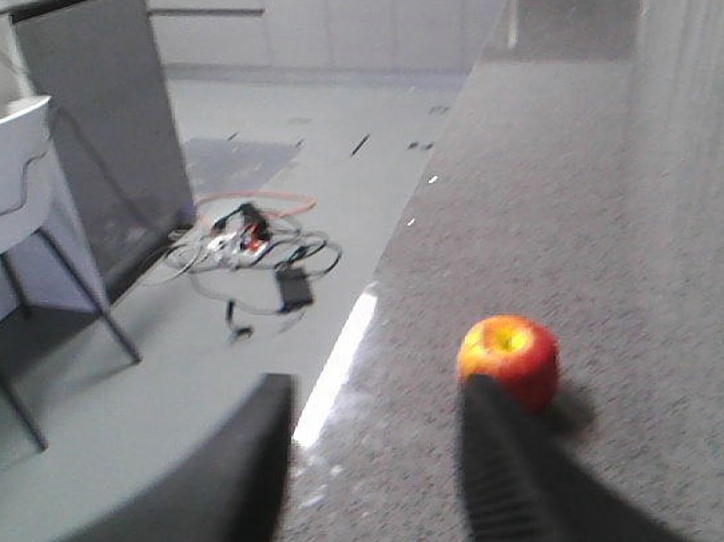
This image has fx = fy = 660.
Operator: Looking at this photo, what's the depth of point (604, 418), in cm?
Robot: 47.5 centimetres
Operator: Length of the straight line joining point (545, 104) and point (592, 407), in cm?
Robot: 71.1 centimetres
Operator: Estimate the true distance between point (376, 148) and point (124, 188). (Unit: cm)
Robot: 135.0 centimetres
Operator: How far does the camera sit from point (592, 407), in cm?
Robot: 48.4 centimetres
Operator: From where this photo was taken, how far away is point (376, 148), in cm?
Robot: 319.9 centimetres
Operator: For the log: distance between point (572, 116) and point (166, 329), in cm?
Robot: 144.8 centimetres
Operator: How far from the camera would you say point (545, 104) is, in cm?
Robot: 107.3 centimetres
